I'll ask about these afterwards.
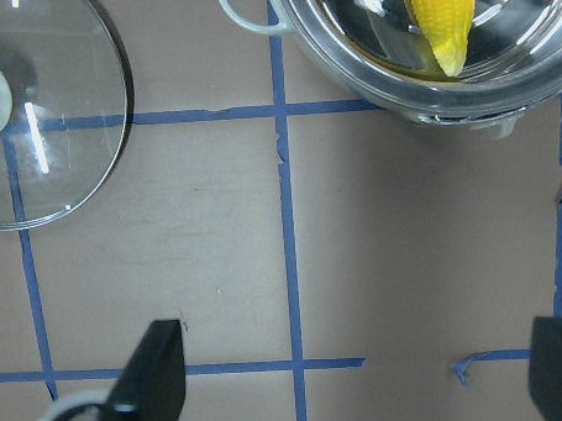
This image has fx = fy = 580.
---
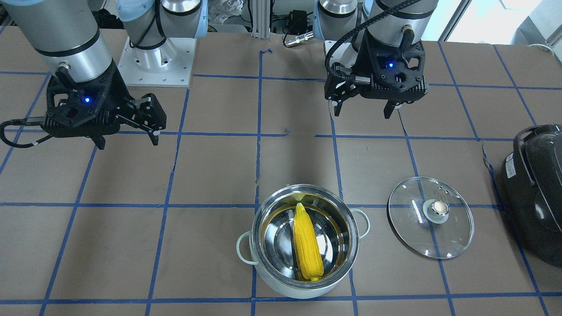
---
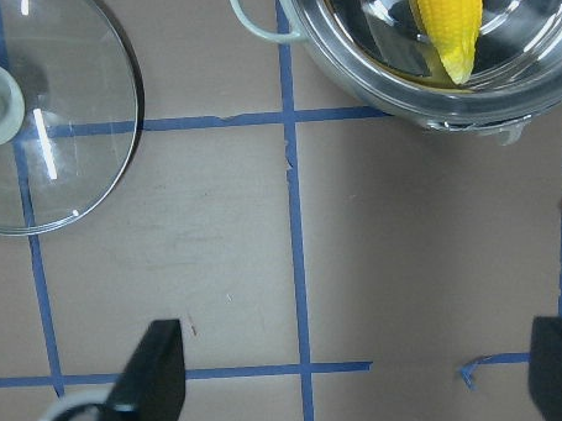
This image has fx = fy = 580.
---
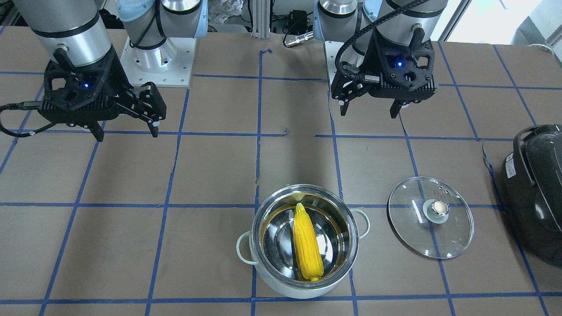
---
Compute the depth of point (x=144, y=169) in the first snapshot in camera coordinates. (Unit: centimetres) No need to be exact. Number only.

51

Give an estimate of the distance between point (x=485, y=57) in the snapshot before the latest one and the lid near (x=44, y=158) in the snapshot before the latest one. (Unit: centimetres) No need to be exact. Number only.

38

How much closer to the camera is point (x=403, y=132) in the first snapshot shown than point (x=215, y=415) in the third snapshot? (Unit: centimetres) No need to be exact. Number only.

9

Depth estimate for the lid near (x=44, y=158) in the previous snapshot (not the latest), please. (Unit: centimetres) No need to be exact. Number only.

52

